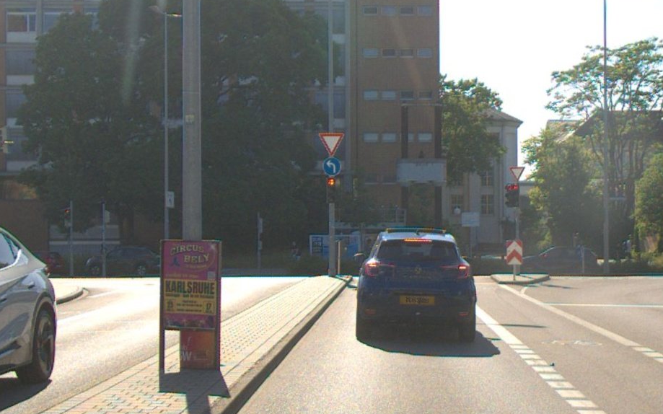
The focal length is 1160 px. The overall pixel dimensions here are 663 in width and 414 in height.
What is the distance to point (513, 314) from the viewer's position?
22910 mm

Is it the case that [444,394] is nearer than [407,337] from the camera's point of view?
Yes

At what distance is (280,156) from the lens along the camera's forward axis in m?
78.9

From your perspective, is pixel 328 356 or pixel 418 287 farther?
pixel 418 287

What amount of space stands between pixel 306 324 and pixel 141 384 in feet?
23.8

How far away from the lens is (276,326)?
17.7 metres

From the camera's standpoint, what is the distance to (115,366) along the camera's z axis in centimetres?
1349

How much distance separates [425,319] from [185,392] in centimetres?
668

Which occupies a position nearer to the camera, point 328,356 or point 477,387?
point 477,387

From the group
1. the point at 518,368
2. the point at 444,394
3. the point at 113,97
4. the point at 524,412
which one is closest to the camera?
the point at 524,412

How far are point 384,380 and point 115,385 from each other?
302 cm

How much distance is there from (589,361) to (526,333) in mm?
4126

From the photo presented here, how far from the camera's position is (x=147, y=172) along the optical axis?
7424 centimetres

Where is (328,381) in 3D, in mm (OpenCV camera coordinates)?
(-31, 1747, 12272)

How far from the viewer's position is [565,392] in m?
11.6

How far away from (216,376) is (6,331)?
1.98 metres

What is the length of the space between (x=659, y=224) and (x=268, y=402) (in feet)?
204

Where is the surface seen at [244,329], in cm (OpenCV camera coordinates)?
(-124, 170, 1693)

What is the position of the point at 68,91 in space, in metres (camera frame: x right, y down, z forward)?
(-17.07, -7.13, 77.42)

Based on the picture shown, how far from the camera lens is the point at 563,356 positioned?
1502 centimetres

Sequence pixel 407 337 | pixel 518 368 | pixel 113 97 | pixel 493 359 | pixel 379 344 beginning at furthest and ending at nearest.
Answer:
pixel 113 97 → pixel 407 337 → pixel 379 344 → pixel 493 359 → pixel 518 368

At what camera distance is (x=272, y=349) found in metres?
14.3

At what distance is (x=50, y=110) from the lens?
7678 centimetres
